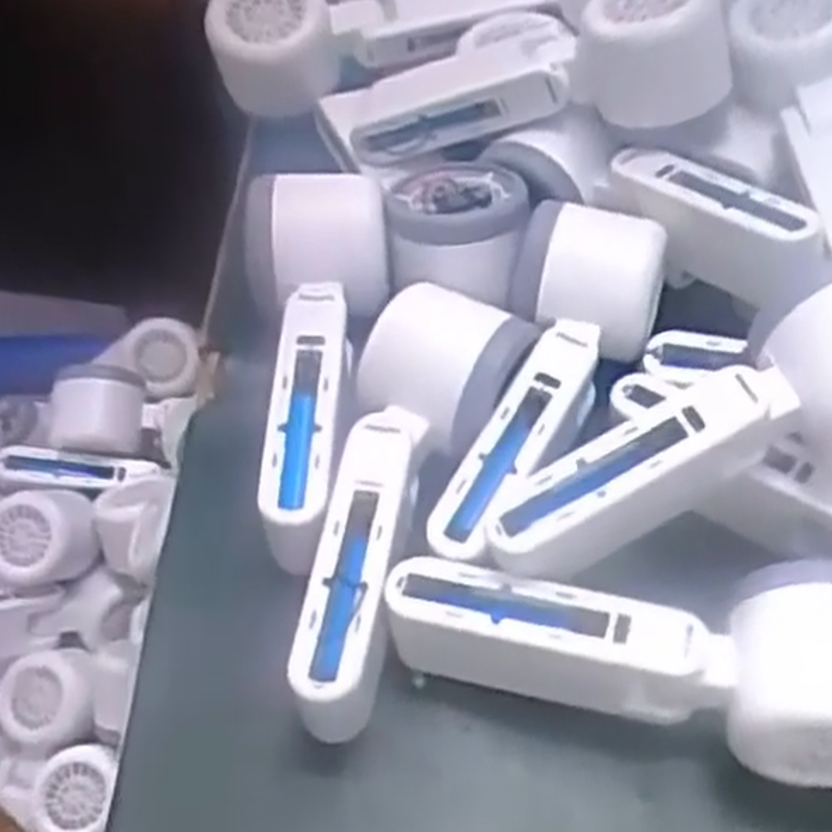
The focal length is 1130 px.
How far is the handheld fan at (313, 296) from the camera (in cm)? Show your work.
Opposite edges: (284, 173), (303, 574)
Physical size ≈ 15.2 cm
Size in the image = √((303 − 284)² + (574 − 173)²) = 401 px
Distance = focal length × physical size ÷ size in the image = 1130 × 15.2 ÷ 401 = 42.8 cm
